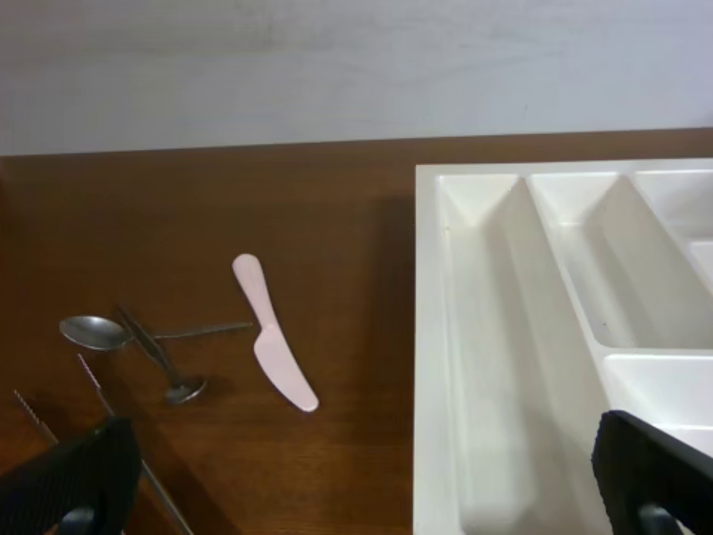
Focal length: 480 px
> If only the utensil @ (184, 388) can move, must it move right to line up with the gripper? Answer in JSON.
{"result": true}
> Looking at this photo, which direction (right or left) should the gripper shift to avoid the pale plastic knife @ (271, 348)? Answer in JSON.
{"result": "right"}
> Should the utensil @ (184, 388) go down or up in the frame in order to reach the handle @ (247, 268)? Answer in JSON.
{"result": "up"}
> So if the pale plastic knife @ (271, 348) were to go to where the handle @ (247, 268) is, what's that move in the camera's left/right, up/down and forward/back? Report lengths in inches. Use signs: + is right and up and forward. Answer in JSON.
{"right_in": -1, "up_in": 2, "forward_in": 3}
